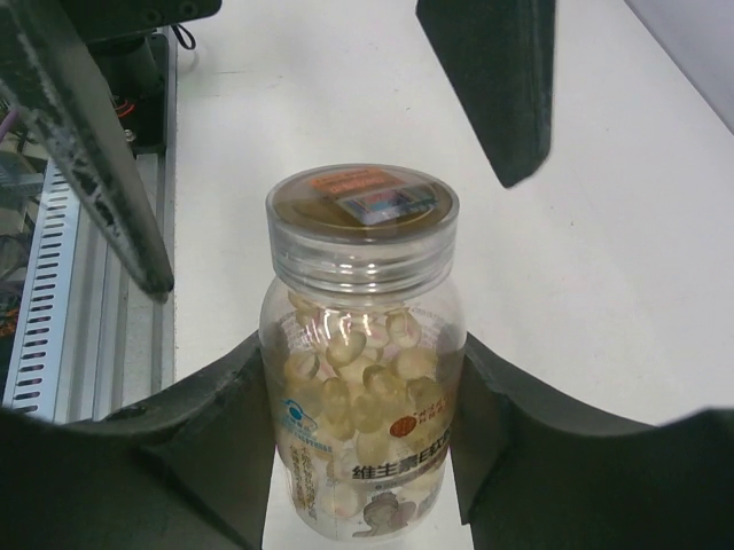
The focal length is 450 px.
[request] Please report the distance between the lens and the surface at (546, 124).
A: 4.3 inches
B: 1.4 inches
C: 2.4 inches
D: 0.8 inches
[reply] A
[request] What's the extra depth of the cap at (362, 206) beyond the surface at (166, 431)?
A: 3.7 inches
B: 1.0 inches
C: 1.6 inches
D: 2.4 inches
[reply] B
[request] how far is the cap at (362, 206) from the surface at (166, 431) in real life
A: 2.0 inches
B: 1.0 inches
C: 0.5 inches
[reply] A
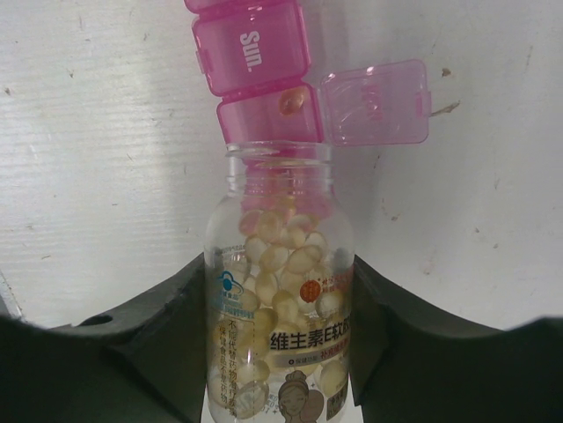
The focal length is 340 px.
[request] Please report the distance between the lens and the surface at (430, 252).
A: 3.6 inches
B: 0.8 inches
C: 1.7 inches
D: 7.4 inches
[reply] D
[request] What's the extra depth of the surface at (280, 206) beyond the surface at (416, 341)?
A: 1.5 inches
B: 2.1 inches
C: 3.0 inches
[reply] A
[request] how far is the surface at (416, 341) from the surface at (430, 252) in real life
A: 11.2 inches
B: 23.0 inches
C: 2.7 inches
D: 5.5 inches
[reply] D
